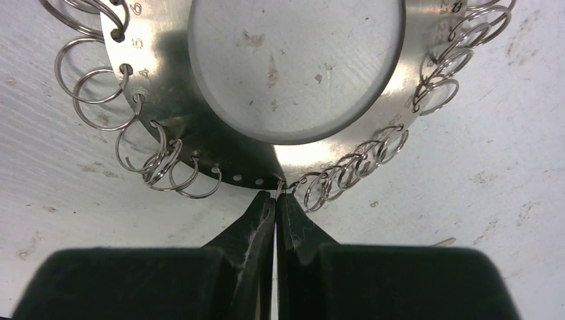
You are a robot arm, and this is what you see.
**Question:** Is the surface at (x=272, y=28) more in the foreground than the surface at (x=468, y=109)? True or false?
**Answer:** True.

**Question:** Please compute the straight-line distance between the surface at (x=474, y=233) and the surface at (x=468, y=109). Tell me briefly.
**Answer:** Best guess: 12.6 centimeters.

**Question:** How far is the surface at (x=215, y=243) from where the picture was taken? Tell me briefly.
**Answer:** It's roughly 7.9 centimeters from the lens.

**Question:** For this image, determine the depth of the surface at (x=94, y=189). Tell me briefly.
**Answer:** 13.4 centimeters from the camera.

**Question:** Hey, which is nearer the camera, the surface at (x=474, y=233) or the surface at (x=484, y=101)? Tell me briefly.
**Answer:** Pretty sure it's the surface at (x=484, y=101).

